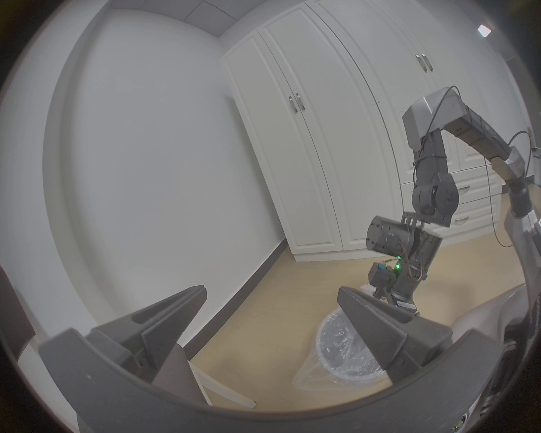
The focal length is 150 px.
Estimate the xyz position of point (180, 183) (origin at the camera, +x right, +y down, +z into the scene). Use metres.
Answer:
(-0.483, -0.183, 0.696)

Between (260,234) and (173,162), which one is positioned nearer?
(173,162)

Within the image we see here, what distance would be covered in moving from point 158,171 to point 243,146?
756 millimetres

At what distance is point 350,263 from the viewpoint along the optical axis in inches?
34.96

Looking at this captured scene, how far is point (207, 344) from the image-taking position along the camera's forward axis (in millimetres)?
602

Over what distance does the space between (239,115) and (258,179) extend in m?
0.649

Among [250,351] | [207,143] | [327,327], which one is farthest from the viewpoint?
[207,143]

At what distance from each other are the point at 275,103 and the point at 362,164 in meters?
0.633

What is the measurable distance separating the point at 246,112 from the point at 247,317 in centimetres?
132.4

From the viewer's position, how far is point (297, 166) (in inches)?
33.85

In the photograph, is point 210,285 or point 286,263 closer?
point 210,285

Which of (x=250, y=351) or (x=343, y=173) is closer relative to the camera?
(x=250, y=351)

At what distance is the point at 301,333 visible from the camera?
55.2cm

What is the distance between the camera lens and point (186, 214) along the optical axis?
70.6 cm

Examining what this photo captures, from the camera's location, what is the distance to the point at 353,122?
0.615m

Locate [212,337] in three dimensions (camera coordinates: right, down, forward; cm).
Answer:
(-32.9, 68.2, 64.4)

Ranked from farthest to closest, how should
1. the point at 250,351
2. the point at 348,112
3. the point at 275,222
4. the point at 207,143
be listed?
the point at 275,222 → the point at 207,143 → the point at 348,112 → the point at 250,351

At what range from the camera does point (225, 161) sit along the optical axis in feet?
3.224

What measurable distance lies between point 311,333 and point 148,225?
34.59 inches

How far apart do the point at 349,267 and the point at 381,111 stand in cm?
92.5

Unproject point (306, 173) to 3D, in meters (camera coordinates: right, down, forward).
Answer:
(0.217, -0.265, 0.851)

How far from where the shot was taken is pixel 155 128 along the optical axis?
58.3 centimetres

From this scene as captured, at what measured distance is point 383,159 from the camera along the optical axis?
61.2 cm
